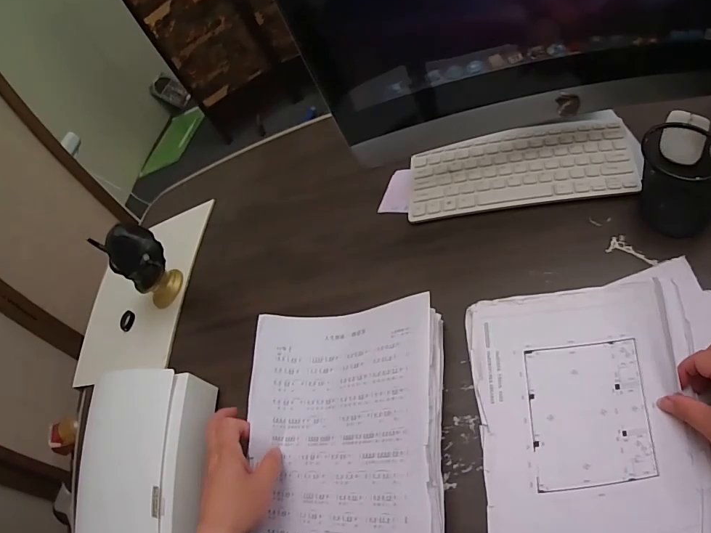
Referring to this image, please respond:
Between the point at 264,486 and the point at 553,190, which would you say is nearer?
the point at 264,486

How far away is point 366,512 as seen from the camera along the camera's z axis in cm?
35.1

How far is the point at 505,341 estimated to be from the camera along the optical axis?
1.282 ft

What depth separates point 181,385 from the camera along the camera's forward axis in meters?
0.493

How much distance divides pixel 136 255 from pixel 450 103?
54.7 cm

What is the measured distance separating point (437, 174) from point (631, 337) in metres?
0.317

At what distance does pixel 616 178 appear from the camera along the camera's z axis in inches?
17.40

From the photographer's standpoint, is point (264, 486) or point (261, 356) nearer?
point (264, 486)

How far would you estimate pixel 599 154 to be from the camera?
46.3 cm

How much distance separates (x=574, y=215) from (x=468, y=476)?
30.5 centimetres

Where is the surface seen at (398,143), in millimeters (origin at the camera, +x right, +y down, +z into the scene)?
(45, -144, 512)

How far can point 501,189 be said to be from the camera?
50.4 cm

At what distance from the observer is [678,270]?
13.70 inches

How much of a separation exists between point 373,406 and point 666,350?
277 mm

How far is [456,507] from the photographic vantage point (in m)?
0.343

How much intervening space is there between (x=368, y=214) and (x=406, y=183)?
0.067m

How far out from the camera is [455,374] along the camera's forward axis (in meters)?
0.415

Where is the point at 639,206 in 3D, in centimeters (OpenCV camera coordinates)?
(31.1, -7.6, 42.4)

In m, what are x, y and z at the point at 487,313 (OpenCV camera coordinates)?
(0.126, 0.045, 0.410)

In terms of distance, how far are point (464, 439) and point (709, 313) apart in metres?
0.269
